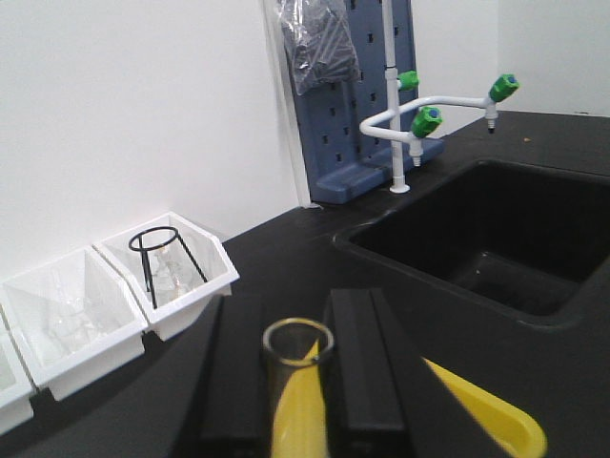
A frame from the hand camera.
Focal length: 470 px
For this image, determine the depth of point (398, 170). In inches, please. 42 inches.
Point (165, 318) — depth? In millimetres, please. I'd say 697 millimetres.
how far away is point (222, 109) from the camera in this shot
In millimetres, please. Around 935 millimetres.
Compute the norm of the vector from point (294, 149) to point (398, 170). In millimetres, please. About 242 millimetres apart.
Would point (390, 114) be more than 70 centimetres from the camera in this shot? Yes.
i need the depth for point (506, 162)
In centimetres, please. Looks like 115 centimetres.
